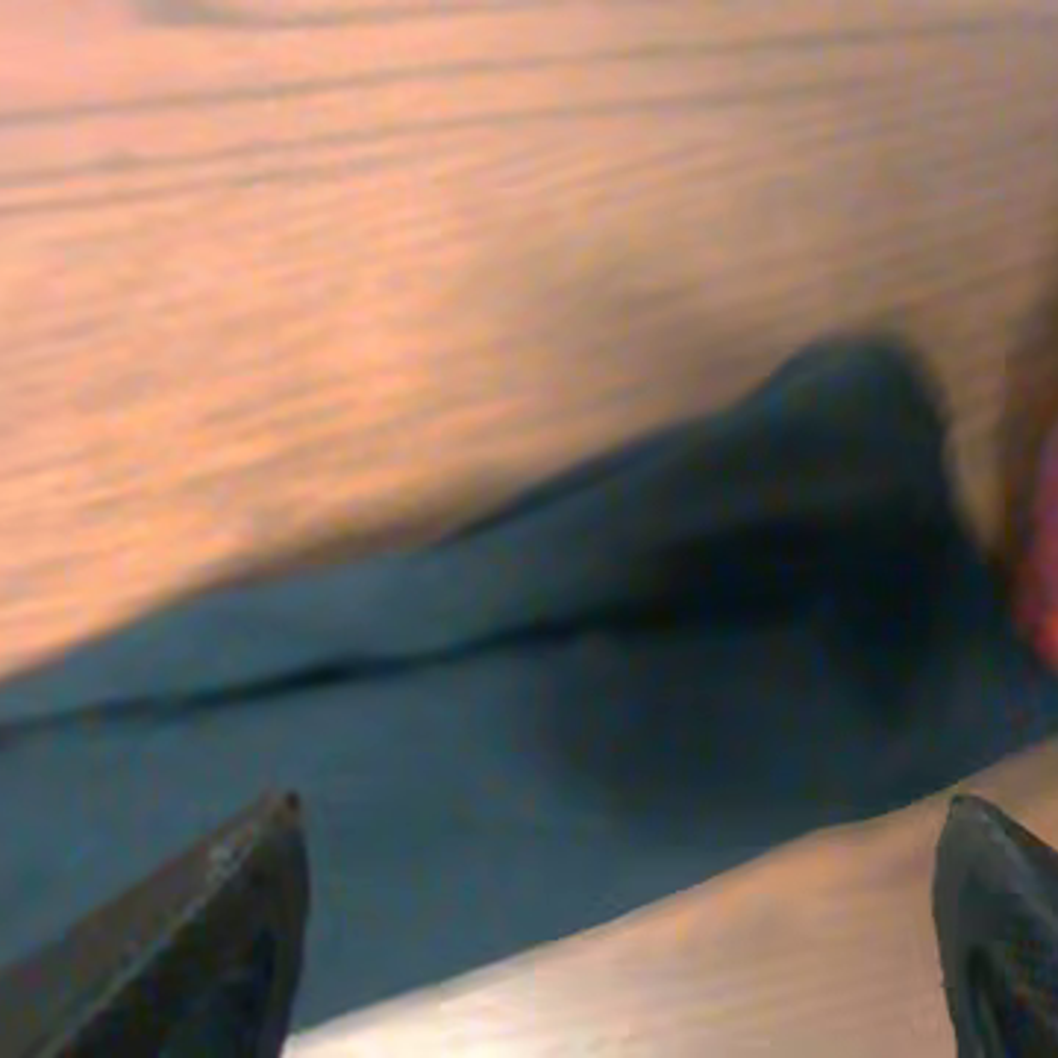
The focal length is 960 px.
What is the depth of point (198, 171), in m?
0.247
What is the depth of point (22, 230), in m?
0.246
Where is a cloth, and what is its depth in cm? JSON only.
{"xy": [697, 662], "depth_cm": 20.1}
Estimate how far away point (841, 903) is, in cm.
18.6
